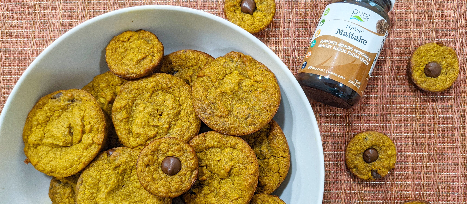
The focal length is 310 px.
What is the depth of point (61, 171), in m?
0.254
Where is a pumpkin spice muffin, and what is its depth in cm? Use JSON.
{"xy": [64, 132], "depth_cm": 25.5}
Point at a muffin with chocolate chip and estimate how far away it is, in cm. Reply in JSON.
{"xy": [167, 167], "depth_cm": 23.6}
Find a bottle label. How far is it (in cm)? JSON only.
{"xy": [346, 44], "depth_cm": 25.9}
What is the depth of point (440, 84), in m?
0.310
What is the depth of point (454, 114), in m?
0.324
